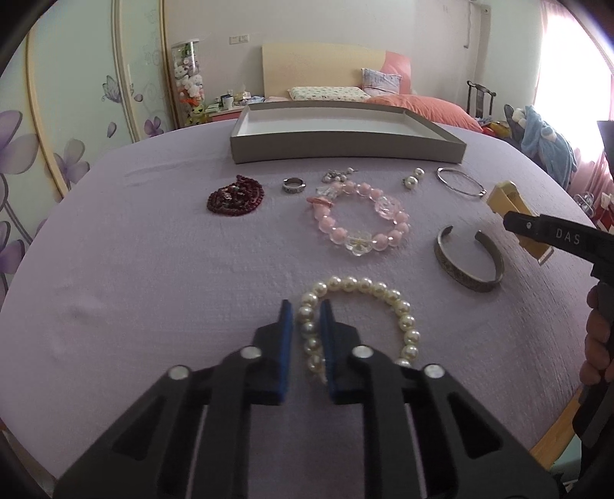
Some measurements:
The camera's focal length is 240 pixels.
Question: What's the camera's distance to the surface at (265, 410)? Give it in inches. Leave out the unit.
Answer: 3.6

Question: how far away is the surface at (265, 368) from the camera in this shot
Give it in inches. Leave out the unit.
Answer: 2.9

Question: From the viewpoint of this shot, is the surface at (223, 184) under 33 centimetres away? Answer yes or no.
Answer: Yes.

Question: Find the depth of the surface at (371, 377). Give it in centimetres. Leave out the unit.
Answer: 6.4

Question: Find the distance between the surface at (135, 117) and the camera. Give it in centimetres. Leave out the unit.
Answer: 103.3

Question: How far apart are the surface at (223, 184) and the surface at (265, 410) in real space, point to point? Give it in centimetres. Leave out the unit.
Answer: 20.7

